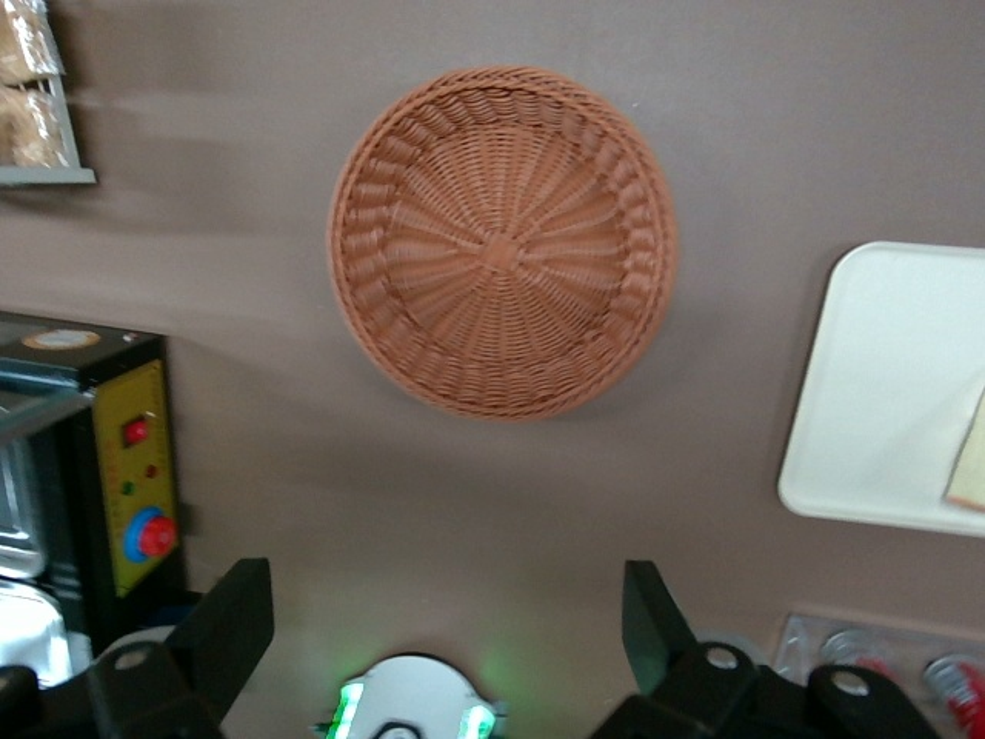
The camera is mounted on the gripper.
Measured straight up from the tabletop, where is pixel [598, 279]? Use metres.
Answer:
0.015
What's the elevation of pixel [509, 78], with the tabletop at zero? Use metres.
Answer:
0.060
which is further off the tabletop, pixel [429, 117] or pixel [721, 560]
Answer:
pixel [429, 117]
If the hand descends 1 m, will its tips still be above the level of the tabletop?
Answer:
no
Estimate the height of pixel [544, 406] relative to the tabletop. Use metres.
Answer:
0.051
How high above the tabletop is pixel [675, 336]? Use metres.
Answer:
0.000
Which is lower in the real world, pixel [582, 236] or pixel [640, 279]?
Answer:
pixel [582, 236]
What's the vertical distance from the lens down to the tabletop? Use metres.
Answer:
0.558
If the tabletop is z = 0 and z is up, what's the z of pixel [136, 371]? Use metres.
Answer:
0.053
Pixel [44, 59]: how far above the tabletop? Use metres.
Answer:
0.041
